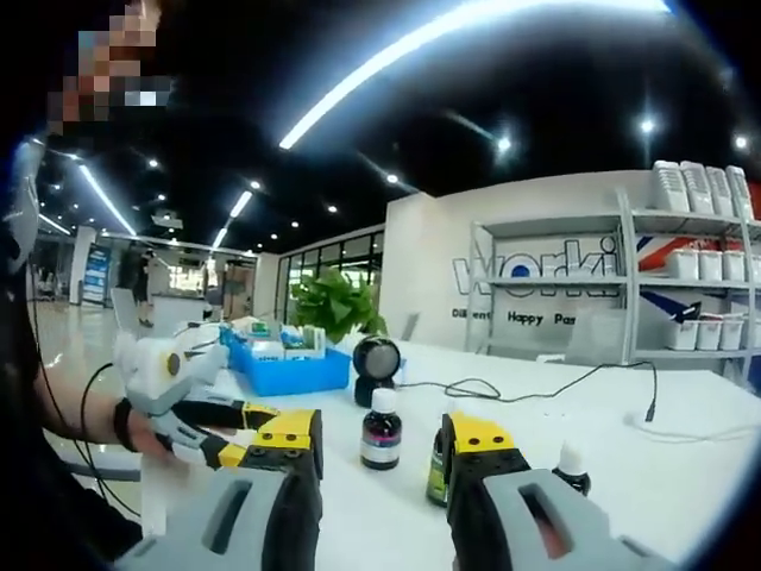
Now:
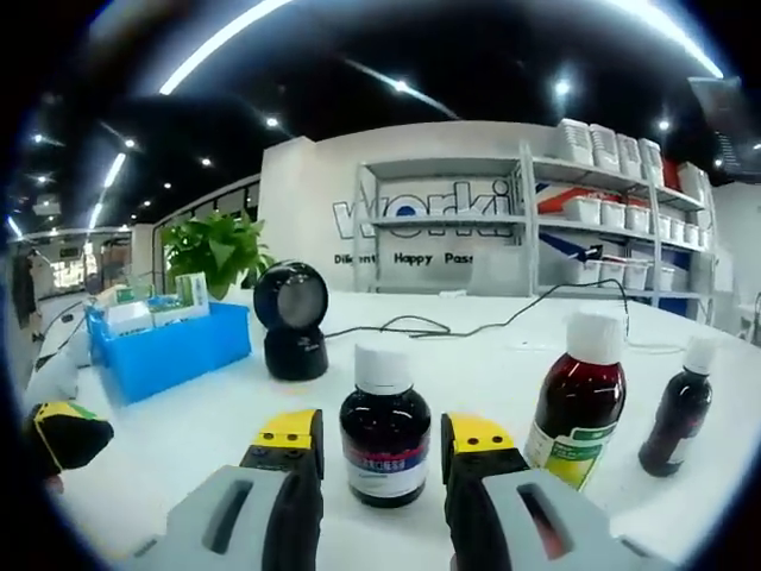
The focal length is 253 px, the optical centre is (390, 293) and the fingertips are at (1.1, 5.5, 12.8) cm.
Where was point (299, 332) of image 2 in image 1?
[377, 380]
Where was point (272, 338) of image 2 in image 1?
[361, 380]
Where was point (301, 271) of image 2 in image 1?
[384, 343]
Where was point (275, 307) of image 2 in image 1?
[363, 363]
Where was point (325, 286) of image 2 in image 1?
[399, 353]
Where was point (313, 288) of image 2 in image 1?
[390, 354]
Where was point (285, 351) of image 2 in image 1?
[367, 390]
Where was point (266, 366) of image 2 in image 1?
[354, 397]
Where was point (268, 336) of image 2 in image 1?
[358, 378]
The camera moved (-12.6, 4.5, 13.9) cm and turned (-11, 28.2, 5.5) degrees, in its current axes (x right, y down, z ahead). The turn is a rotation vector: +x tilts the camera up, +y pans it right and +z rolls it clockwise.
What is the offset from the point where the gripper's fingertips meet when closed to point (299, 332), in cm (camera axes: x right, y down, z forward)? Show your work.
Match in image 1: (377, 380)
Lens distortion: too large to triangulate
Estimated depth: about 27.8 cm
Right of the camera: about -10.7 cm
Down from the camera: about 4.5 cm
Offset = (right, down, depth) - fingertips = (-10.7, 4.5, 27.8) - (1.1, 5.5, 12.8) = (-11.8, -1.0, 15.0) cm
Between the fingers? no
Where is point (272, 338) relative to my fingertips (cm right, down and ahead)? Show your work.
Match in image 1: (361, 380)
Lens distortion: too large to triangulate
Estimated depth: about 27.1 cm
Right of the camera: about -13.9 cm
Down from the camera: about 5.3 cm
Offset = (right, down, depth) - fingertips = (-13.9, 5.3, 27.1) - (1.1, 5.5, 12.8) = (-15.0, -0.2, 14.3) cm
Between the fingers? no
